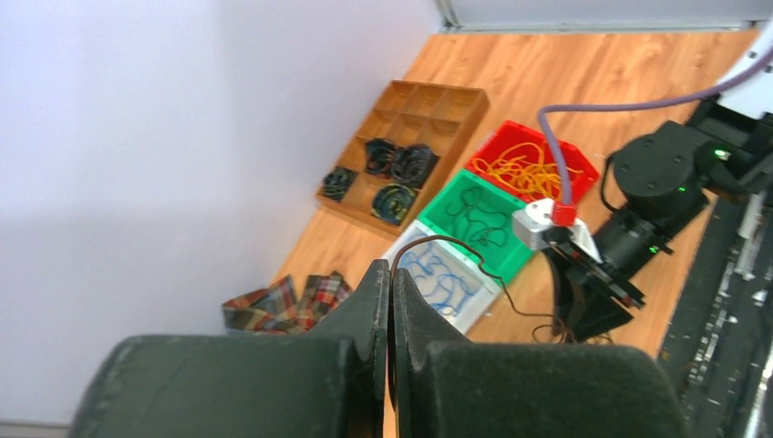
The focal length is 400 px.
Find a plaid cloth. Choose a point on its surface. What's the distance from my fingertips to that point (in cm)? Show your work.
Where the fingertips would meet: at (391, 272), depth ~ 14.9 cm
Plaid cloth: at (266, 310), depth ~ 82.4 cm
Ahead = object depth - fingertip depth = 82.4 - 14.9 = 67.5 cm
Right of the fingertips ~ -26.5 cm
Down from the fingertips ~ 16.5 cm
Distance = sqrt(ahead**2 + right**2 + down**2) = sqrt(67.5**2 + (-26.5)**2 + 16.5**2) = 74.4 cm
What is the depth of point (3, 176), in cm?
50.7
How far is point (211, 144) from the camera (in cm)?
69.9
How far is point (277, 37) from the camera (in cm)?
73.5
